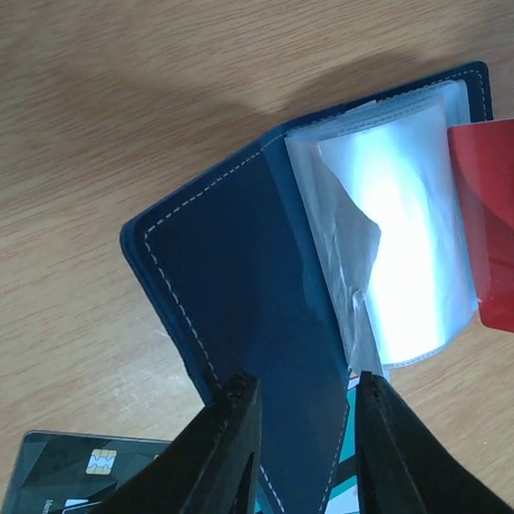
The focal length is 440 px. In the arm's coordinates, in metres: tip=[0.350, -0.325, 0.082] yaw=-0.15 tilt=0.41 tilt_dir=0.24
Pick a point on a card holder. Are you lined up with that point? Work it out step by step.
Card holder: at (223, 258)
Going straight down, the gripper lands at: (278, 349)
Error right in the image ≈ -0.013 m
Error up in the image ≈ 0.027 m
Image right, in the arm's axes = (cos(yaw), sin(yaw)) = (cos(-0.15), sin(-0.15)) = (0.989, -0.149)
Image up, in the arm's axes = (-sin(yaw), cos(yaw)) = (0.149, 0.989)
Move = error right × image right + error up × image up = -0.013 × (0.989, -0.149) + 0.027 × (0.149, 0.989) = (-0.009, 0.029) m
Target = tip + move = (0.350, -0.325) + (-0.009, 0.029) = (0.341, -0.296) m
Distance to move = √((-0.009)² + 0.029²) = 0.030 m
Lined up (within 0.02 m)? 0.030 ≥ 0.02, so no
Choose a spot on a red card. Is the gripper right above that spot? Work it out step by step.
Red card: at (511, 163)
Going straight down, the gripper lands at: (278, 349)
Error right in the image ≈ 0.083 m
Error up in the image ≈ 0.044 m
Image right, in the arm's axes = (cos(yaw), sin(yaw)) = (cos(-0.15), sin(-0.15)) = (0.989, -0.149)
Image up, in the arm's axes = (-sin(yaw), cos(yaw)) = (0.149, 0.989)
Move = error right × image right + error up × image up = 0.083 × (0.989, -0.149) + 0.044 × (0.149, 0.989) = (0.089, 0.031) m
Target = tip + move = (0.350, -0.325) + (0.089, 0.031) = (0.439, -0.294) m
Distance to move = √(0.089² + 0.031²) = 0.094 m
Lined up (within 0.02 m)? 0.094 ≥ 0.02, so no
